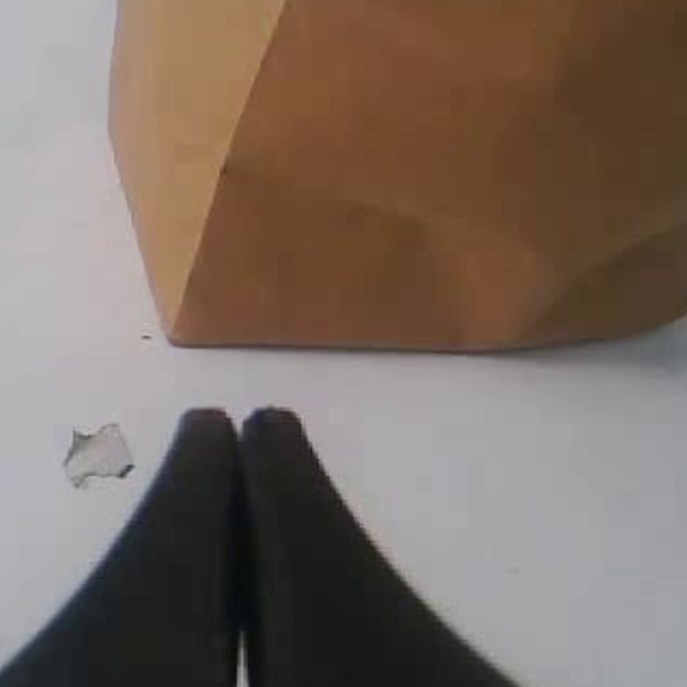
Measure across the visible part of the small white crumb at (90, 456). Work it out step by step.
Actual size ~ 1.9 cm
Opposite edges: (64, 462), (127, 448)
Size in pixels = sqrt((127 - 64)**2 + (462 - 448)**2) = 65 px
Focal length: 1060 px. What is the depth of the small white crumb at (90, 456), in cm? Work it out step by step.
Depth = focal length * actual size / size in pixels = 1060 * 1.9 / 65 = 31.0 cm
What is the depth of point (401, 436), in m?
0.34
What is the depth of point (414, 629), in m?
0.07
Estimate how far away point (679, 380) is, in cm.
39.2
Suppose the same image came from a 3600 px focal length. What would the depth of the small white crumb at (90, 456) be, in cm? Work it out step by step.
Depth = focal length * actual size / size in pixels = 3600 * 1.9 / 65 = 105.2 cm
